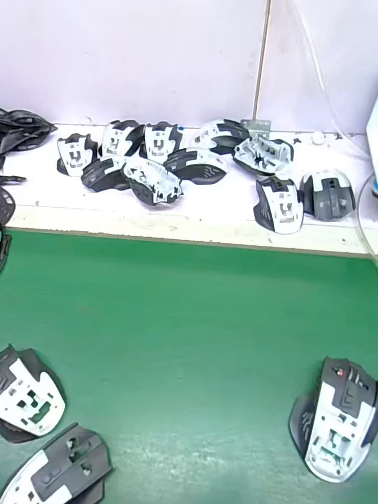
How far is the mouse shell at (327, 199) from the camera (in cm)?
50.1
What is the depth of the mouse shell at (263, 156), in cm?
55.9
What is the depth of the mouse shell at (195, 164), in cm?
56.6
